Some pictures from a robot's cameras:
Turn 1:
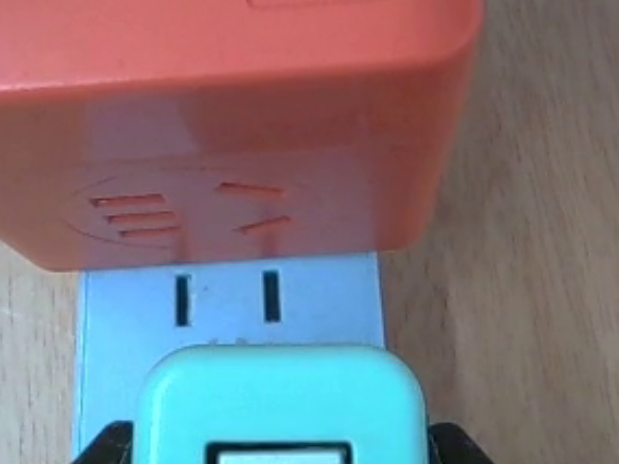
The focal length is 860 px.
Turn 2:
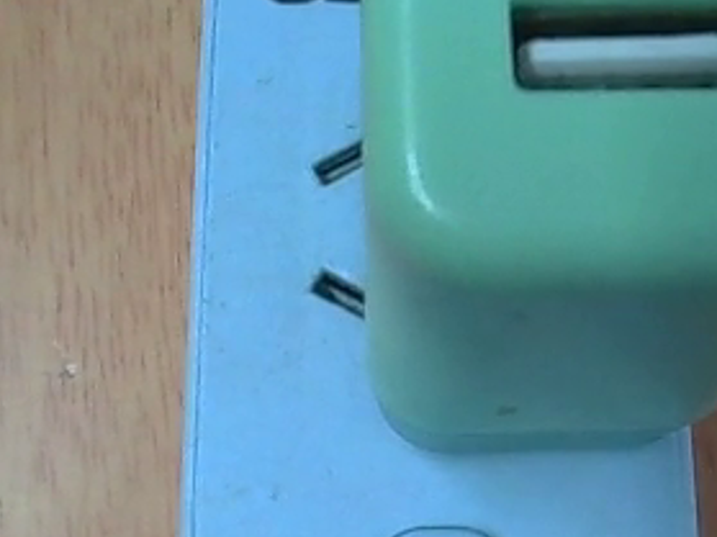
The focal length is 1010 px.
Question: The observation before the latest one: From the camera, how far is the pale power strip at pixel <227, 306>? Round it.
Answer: About 12 centimeters

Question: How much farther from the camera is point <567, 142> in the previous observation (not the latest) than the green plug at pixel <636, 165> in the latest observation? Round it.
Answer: 12 centimeters

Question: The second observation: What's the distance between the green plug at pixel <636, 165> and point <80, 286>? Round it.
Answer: About 9 centimeters

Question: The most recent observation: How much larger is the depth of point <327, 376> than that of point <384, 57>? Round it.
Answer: About 4 centimeters

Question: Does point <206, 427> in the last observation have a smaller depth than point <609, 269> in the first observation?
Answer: Yep

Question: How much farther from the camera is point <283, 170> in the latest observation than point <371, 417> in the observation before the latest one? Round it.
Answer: 2 centimeters

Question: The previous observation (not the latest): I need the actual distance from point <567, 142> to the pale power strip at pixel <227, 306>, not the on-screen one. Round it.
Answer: About 8 centimeters

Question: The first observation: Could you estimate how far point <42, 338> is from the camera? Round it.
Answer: About 15 centimeters

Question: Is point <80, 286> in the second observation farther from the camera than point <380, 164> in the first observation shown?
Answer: Yep

